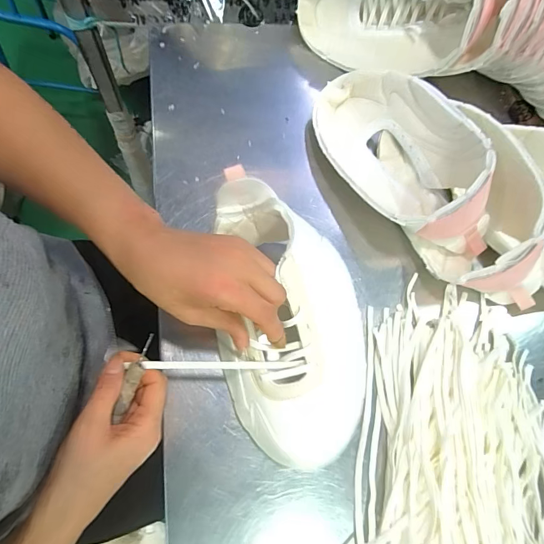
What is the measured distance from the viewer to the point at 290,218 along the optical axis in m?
0.323

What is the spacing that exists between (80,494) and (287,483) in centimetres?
17.7

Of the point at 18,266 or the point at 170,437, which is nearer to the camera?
the point at 18,266

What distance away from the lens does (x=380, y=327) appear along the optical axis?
15.60 inches

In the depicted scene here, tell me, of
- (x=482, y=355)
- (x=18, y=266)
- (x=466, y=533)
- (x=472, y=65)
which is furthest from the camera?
(x=472, y=65)

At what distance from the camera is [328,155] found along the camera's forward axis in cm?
43.0

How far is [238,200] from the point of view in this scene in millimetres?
334

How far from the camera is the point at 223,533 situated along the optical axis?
32.9 centimetres

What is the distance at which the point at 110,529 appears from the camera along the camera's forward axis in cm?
46.4

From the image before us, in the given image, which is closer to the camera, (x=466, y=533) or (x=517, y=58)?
(x=466, y=533)

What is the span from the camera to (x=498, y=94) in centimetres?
52.6

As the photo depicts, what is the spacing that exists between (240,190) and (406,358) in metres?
0.242

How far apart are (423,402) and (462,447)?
1.97 inches

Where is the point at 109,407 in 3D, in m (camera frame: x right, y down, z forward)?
(-0.125, 0.104, 0.285)

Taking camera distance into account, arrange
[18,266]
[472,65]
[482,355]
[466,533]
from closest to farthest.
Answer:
1. [18,266]
2. [466,533]
3. [482,355]
4. [472,65]

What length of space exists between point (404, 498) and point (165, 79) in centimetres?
54.3

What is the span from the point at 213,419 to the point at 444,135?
0.394 metres

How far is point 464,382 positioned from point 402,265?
0.138m

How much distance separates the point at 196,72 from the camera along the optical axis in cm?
47.9

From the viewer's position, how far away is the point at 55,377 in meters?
0.281

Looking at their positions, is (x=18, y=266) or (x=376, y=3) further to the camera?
(x=376, y=3)

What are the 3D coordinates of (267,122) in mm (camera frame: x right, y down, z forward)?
(-5, -188, 459)

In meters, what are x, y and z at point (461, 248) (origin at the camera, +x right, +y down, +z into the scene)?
(0.214, -0.027, 0.414)
